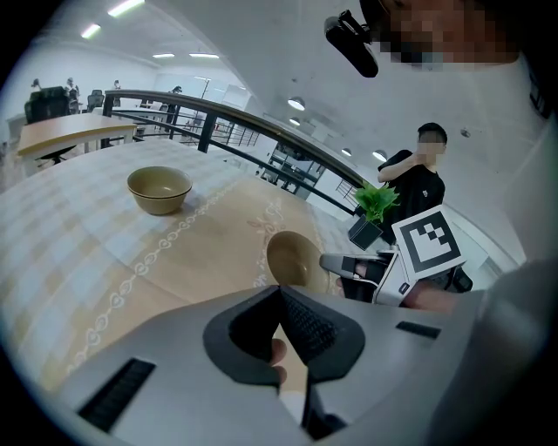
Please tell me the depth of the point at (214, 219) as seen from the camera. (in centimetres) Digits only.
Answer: 25.5
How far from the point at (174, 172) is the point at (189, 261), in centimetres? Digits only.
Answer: 19.5
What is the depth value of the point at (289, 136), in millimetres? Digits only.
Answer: 666
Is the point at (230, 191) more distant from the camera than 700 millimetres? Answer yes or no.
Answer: No.
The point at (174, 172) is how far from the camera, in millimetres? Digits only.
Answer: 227
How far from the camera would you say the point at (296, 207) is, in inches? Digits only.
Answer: 20.8
